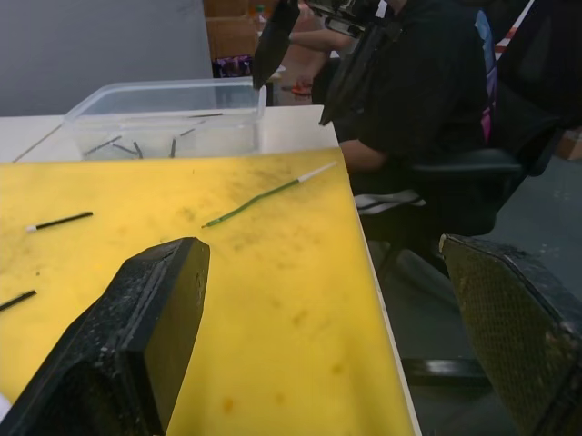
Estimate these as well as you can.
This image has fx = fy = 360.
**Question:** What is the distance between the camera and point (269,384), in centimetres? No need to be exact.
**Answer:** 18

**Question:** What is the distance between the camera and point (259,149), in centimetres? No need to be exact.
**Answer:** 39

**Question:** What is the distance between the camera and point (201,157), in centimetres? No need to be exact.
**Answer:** 38

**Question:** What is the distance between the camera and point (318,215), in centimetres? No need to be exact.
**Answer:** 29

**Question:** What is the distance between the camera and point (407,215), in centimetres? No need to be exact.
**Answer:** 90

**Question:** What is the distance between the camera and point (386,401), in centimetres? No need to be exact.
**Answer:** 17

